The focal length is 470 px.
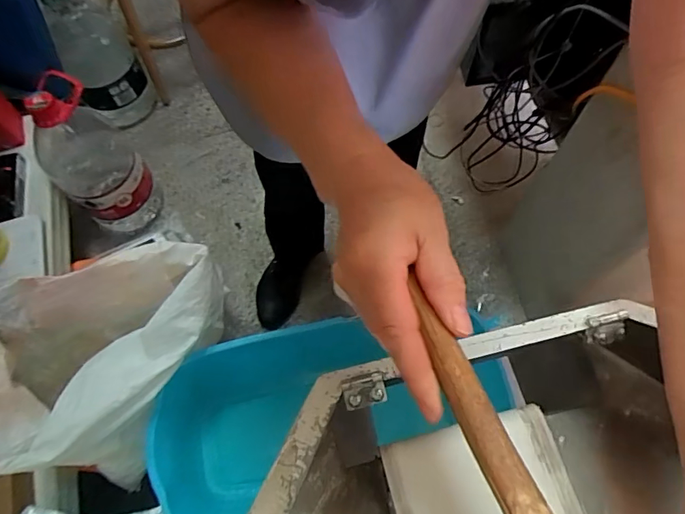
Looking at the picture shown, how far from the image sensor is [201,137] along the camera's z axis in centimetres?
120.5

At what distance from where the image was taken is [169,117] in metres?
1.203

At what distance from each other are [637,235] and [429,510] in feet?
1.926

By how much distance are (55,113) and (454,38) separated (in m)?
0.677

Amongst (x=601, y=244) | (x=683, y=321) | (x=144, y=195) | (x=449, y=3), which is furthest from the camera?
(x=144, y=195)

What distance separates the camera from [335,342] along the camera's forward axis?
2.517 feet

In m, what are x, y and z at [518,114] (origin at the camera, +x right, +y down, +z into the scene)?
(0.321, -0.260, 0.861)

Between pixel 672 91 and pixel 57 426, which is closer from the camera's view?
pixel 672 91

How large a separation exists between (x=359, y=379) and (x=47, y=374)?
62.5 centimetres

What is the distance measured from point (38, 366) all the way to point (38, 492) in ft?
0.628

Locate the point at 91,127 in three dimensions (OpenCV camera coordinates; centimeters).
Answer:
(-47.0, -24.2, 88.3)

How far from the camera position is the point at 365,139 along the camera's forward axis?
0.277 metres

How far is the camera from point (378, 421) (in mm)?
450

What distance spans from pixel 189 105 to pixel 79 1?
0.316m

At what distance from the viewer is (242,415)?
0.886 metres

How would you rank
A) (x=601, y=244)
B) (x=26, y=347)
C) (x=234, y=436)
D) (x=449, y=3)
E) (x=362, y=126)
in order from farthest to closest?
1. (x=234, y=436)
2. (x=601, y=244)
3. (x=26, y=347)
4. (x=449, y=3)
5. (x=362, y=126)

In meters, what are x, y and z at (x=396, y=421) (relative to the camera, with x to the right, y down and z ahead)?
(0.051, 0.156, 0.449)

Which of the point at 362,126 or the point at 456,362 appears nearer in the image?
the point at 456,362

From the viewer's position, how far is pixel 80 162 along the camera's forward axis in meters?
0.970

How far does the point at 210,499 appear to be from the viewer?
0.737m

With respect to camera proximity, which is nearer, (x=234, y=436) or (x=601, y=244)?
(x=601, y=244)

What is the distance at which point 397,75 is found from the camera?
1.928ft

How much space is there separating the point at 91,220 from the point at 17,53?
0.355 metres
